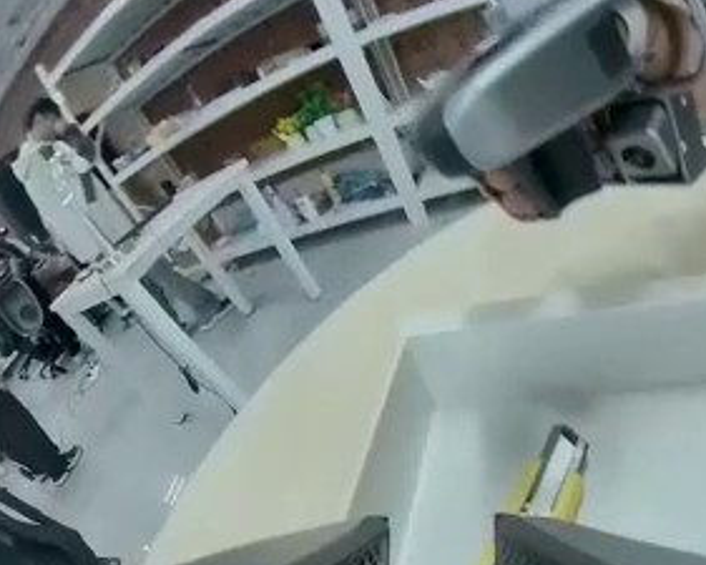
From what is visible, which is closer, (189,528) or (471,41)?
(189,528)

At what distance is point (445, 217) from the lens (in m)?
2.157

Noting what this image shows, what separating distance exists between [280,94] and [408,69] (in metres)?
0.861

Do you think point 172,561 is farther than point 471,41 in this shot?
No

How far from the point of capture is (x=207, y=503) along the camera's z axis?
0.801ft

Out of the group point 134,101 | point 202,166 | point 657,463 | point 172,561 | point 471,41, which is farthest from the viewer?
point 202,166

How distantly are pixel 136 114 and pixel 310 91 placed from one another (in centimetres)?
177.5

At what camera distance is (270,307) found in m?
2.293

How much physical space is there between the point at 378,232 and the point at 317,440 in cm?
217.5

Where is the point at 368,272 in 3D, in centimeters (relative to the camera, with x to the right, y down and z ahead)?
(7.9, -5.6, 208.4)

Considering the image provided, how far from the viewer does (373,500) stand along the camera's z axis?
152 millimetres

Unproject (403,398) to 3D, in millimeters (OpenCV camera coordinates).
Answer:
(25, 60, 190)

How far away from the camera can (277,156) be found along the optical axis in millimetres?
2443

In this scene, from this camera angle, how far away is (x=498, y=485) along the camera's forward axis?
6.41 inches

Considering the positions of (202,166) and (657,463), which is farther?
(202,166)

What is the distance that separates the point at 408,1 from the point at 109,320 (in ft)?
12.102

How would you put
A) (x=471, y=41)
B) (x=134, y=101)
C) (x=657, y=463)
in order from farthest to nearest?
(x=134, y=101) > (x=471, y=41) > (x=657, y=463)

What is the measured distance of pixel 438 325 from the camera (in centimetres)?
19.7

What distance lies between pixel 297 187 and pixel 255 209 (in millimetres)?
958

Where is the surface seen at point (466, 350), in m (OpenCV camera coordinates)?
(0.060, 0.036, 0.194)

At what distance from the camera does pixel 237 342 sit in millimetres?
2167

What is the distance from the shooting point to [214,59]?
2554 mm

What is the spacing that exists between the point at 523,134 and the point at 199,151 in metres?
3.302
